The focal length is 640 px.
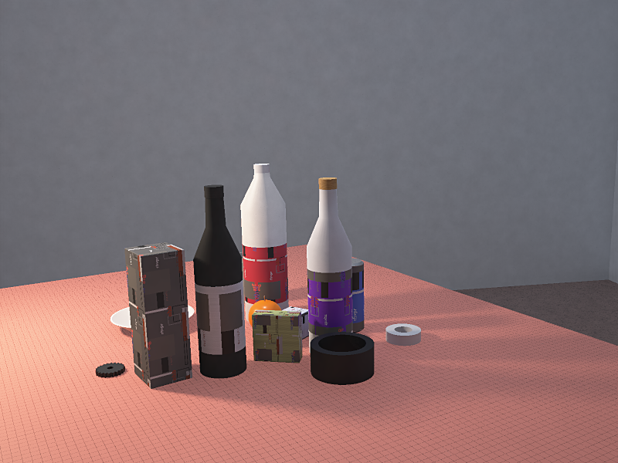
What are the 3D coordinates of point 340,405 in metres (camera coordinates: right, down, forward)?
(0.044, 0.247, 0.901)

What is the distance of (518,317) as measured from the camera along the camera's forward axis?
125.2 cm

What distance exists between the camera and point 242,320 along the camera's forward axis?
1.01 m

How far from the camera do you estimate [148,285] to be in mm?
943

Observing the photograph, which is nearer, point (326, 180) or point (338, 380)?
point (338, 380)

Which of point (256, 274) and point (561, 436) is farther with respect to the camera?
point (256, 274)

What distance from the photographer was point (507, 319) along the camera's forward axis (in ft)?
4.07

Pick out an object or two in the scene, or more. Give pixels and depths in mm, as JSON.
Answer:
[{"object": "bottle", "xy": [329, 268], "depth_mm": 1038}, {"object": "box", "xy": [158, 313], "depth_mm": 958}, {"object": "gear", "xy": [110, 370], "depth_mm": 1027}]

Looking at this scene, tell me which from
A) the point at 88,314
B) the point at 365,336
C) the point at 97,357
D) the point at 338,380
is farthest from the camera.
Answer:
the point at 88,314

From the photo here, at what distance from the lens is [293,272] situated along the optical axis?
163.8cm

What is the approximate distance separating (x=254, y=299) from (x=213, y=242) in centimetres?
29.7

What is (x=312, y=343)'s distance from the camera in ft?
3.31

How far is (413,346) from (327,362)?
217mm

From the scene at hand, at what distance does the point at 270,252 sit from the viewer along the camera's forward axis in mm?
1223

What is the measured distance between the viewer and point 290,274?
63.92 inches

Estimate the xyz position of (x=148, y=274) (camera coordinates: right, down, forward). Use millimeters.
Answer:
(-237, 63, 940)

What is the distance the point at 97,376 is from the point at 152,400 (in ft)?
0.48

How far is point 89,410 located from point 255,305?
374 millimetres
